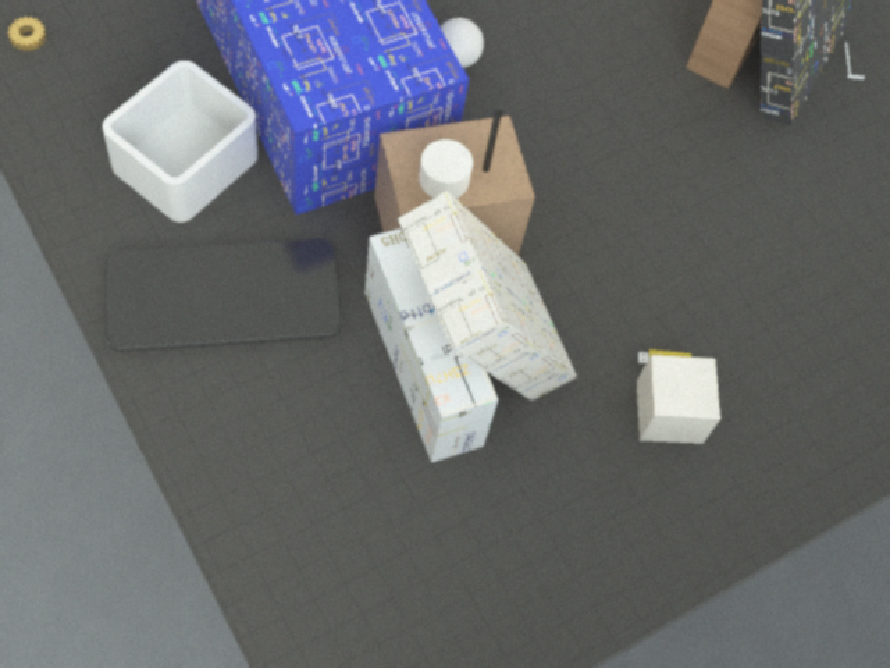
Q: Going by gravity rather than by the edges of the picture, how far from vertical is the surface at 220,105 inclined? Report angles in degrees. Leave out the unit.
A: 0
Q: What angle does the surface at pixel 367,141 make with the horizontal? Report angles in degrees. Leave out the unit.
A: 90
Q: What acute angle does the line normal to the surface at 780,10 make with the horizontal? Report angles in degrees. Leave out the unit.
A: 0
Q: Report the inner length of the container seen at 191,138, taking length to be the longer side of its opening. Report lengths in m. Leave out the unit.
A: 0.073
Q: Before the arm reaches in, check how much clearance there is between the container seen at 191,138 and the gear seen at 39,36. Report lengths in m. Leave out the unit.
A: 0.111
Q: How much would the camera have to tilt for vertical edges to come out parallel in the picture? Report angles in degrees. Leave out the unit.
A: 63
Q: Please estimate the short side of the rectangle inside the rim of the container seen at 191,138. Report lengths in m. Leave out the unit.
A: 0.064
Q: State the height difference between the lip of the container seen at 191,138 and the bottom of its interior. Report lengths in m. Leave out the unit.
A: 0.043
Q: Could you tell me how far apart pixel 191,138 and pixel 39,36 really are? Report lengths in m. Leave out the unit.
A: 0.144
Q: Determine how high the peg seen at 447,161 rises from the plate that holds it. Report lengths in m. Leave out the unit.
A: 0.021
